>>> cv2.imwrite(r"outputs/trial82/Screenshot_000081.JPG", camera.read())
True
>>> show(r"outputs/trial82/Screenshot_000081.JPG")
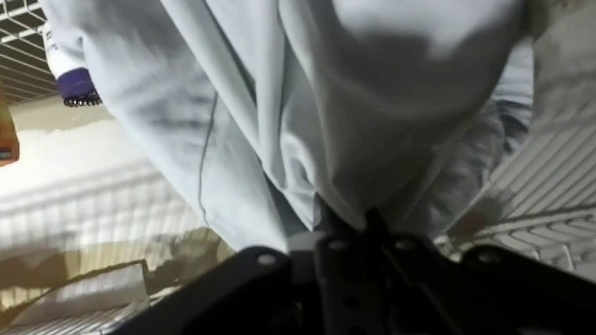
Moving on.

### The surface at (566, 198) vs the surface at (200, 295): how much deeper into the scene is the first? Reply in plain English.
About 64 cm.

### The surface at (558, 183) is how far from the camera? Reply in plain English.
I'd estimate 75 cm.

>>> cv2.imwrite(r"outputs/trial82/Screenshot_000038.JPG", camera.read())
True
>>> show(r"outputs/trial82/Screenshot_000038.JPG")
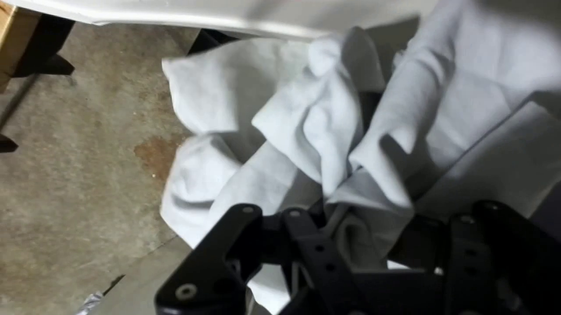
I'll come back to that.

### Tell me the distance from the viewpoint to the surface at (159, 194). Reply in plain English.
Around 122 cm.

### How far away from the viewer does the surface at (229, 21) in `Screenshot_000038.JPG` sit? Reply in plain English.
The surface at (229, 21) in `Screenshot_000038.JPG` sits about 18 cm away.

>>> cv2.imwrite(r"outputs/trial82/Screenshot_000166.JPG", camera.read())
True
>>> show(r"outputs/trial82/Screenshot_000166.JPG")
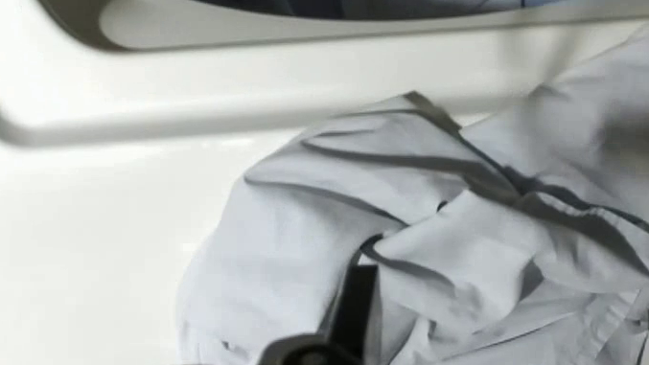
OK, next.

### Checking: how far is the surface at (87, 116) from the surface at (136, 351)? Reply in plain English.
roughly 17 cm

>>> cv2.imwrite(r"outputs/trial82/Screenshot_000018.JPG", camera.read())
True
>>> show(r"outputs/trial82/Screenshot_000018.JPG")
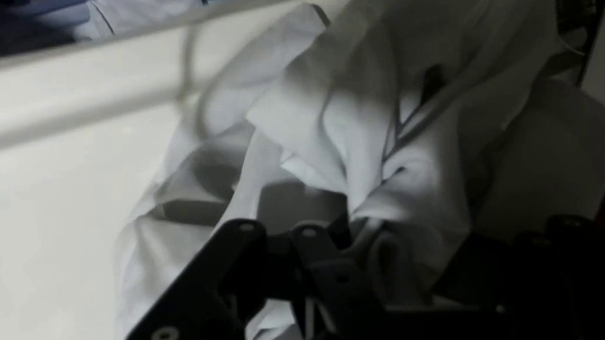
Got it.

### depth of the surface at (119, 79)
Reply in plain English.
Somewhere near 27 cm.

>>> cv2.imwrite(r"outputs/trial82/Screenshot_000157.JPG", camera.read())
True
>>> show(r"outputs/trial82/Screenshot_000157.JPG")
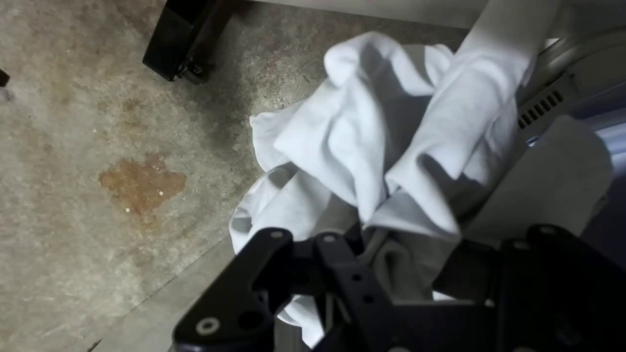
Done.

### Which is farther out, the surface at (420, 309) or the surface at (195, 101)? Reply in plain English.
The surface at (195, 101) is deeper.

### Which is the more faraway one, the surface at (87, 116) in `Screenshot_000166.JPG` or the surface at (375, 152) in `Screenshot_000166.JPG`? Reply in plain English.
The more distant is the surface at (87, 116) in `Screenshot_000166.JPG`.

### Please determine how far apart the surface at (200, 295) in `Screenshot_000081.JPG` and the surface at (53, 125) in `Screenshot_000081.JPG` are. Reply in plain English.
Roughly 82 cm.

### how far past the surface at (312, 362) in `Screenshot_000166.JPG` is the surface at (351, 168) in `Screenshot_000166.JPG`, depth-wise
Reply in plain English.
Around 25 cm deeper.

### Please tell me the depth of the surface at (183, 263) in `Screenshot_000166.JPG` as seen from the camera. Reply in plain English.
The camera is 47 cm from the surface at (183, 263) in `Screenshot_000166.JPG`.

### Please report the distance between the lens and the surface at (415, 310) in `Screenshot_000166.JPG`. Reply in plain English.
I'd say 39 cm.

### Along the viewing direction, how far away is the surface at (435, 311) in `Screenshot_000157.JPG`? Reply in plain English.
9 cm or so.

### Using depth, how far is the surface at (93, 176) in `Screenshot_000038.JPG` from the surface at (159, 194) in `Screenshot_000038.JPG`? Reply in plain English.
approx 27 cm

